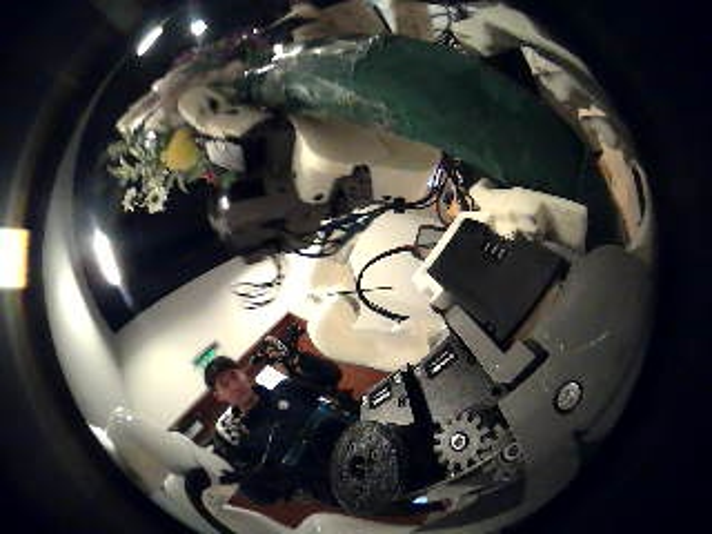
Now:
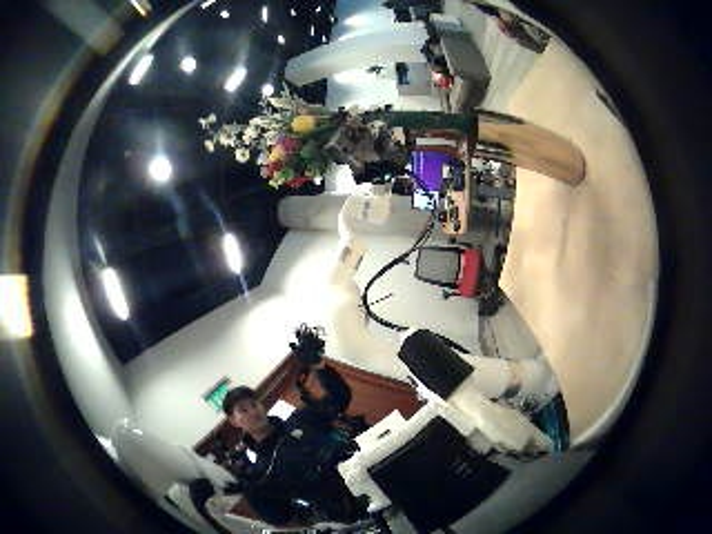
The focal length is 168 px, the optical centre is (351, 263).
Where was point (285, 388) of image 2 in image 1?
[273, 355]
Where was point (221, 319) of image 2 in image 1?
[212, 282]
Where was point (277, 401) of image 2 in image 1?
[265, 367]
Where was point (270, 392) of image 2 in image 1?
[254, 361]
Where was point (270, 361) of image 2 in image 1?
[259, 327]
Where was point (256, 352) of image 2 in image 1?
[246, 317]
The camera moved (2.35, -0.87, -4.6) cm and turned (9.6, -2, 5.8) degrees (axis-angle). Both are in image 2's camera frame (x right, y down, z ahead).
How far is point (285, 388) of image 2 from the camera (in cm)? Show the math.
In image 1: (273, 355)
Lens distortion: too large to triangulate
Depth by eye: about 133.4 cm
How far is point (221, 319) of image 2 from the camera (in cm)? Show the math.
In image 1: (212, 282)
Lens distortion: too large to triangulate
Depth by eye: about 205.0 cm
